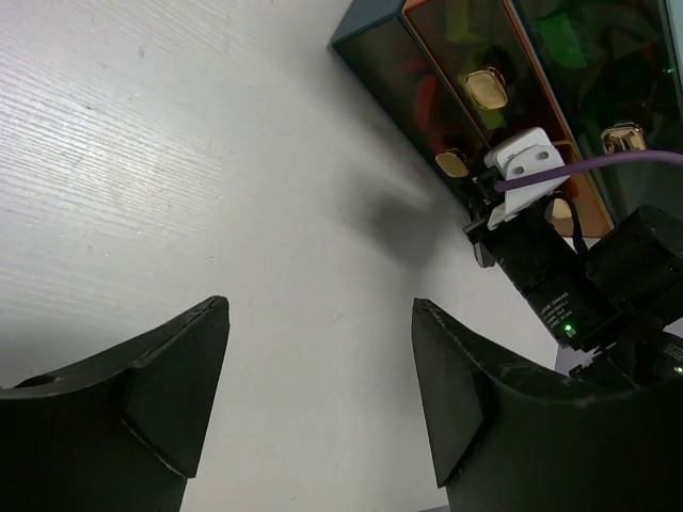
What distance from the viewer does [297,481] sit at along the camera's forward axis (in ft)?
1.249

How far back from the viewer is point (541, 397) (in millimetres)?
63

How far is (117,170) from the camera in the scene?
0.883 ft

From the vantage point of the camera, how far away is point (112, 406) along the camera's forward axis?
0.073 meters

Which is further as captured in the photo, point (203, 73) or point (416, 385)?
point (416, 385)

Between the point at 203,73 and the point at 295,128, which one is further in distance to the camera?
the point at 295,128

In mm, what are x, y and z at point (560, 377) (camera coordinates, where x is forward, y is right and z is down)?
(81, 44, 23)

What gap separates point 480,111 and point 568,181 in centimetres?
12.0

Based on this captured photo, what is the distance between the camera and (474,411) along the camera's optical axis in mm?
82

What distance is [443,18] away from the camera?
0.969 feet

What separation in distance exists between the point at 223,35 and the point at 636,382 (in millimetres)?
387

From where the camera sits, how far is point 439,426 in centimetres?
10.9

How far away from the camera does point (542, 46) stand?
0.933 ft

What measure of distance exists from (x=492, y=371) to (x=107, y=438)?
0.071 metres

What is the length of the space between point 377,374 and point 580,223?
10.82 inches

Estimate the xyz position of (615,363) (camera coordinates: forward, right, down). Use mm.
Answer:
(296, 201, 74)

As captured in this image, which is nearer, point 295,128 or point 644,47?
point 644,47
